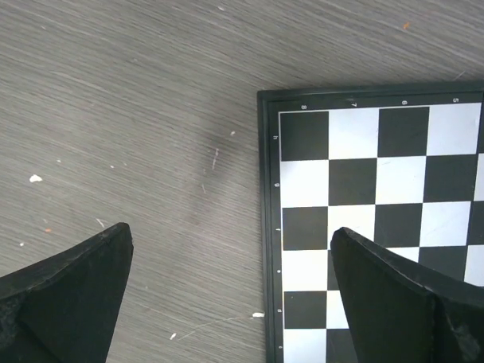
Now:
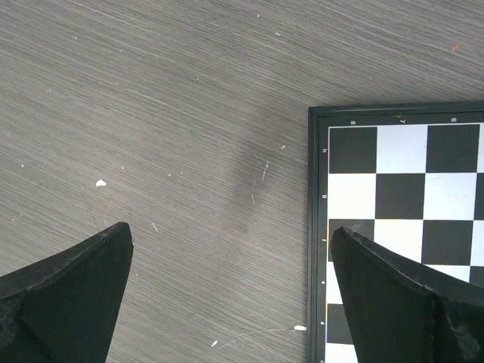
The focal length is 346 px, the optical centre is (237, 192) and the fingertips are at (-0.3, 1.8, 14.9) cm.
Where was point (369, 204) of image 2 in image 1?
[323, 191]
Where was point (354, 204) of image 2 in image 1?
[308, 192]
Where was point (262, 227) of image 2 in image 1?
[215, 217]
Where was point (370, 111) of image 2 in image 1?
[321, 94]
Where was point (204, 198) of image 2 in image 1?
[151, 190]
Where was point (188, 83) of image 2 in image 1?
[125, 65]
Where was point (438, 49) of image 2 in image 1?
[389, 27]
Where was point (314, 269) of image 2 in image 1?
[269, 258]
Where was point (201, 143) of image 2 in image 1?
[144, 132]
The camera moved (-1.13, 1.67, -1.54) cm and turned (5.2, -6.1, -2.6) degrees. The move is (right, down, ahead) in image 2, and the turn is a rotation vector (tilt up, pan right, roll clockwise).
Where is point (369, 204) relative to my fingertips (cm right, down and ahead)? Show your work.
In image 1: (323, 191)
Lens distortion: small
Corrected for the turn = (323, 191) rotated by (-5.2, 6.1, 2.6) degrees = (363, 228)
Shift in y = 228 - 204 = 24 px
Pixels from centre = 228 - 192 = 36 px
Depth = (focal length × move down - pixels from centre × move ahead) / shift = (346 × 1.67 - 36 × (-1.54)) / 24 = (577.82 - (-55.44)) / 24 = 633.26 / 24 = 26.4 cm
Right of the camera = (x - centre x) × depth / focal length = (369 - 237) × 26.4 / 346 = 10.1 cm
Down from the camera = (y - centre y) × depth / focal length = (204 - 192) × 26.4 / 346 = 0.9 cm
From the fingertips = (right, down, depth) - fingertips = (10.1, 0.9, 26.4) - (-0.3, 1.8, 14.9) = (10.4, -0.9, 11.5) cm
Between the fingers? no
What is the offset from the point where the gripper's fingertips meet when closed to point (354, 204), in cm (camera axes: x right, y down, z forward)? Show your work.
In image 1: (308, 192)
Lens distortion: small
Corrected for the turn = (308, 192) rotated by (-5.2, 6.1, 2.6) degrees = (347, 228)
Shift in y = 228 - 204 = 24 px
Pixels from centre = 228 - 192 = 36 px
Depth = (focal length × move down - pixels from centre × move ahead) / shift = (346 × 1.67 - 36 × (-1.54)) / 24 = (577.82 - (-55.44)) / 24 = 633.26 / 24 = 26.4 cm
Right of the camera = (x - centre x) × depth / focal length = (354 - 237) × 26.4 / 346 = 8.9 cm
Down from the camera = (y - centre y) × depth / focal length = (204 - 192) × 26.4 / 346 = 0.9 cm
From the fingertips = (right, down, depth) - fingertips = (8.9, 0.9, 26.4) - (-0.3, 1.8, 14.9) = (9.2, -0.9, 11.5) cm
Between the fingers? no
